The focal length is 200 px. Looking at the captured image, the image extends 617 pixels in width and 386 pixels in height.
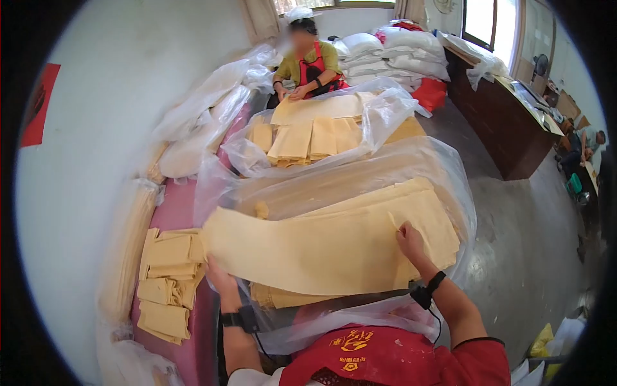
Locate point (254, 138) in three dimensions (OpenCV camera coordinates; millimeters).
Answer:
(-331, -318, 1013)

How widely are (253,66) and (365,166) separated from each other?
1310 mm

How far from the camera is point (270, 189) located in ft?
2.646

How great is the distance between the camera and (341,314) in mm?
464

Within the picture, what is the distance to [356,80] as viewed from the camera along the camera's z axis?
1.817 meters

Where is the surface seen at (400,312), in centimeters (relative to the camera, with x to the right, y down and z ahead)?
(24.9, 33.7, 45.9)

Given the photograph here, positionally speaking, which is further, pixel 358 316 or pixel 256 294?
pixel 256 294

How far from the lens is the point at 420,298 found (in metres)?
0.414

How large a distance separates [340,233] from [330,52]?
1.193 meters

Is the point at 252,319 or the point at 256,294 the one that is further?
the point at 256,294

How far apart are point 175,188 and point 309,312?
835 mm

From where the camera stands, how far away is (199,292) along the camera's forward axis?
53.5cm

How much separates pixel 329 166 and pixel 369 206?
0.848 feet

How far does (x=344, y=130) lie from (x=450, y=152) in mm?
548

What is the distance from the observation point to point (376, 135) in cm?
84.5

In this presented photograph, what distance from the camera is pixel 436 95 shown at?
1651 millimetres

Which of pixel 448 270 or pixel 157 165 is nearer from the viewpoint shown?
pixel 448 270

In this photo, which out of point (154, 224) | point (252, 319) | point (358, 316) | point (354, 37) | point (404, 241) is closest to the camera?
point (252, 319)

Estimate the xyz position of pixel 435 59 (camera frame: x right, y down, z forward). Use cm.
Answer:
(127.6, -144.3, 140.2)

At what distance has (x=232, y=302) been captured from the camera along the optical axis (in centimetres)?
40.5

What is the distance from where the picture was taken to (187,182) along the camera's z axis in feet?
2.614

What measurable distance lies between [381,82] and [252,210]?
1.130 m

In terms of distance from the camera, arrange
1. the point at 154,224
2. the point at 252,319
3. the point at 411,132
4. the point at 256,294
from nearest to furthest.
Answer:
the point at 252,319
the point at 256,294
the point at 154,224
the point at 411,132
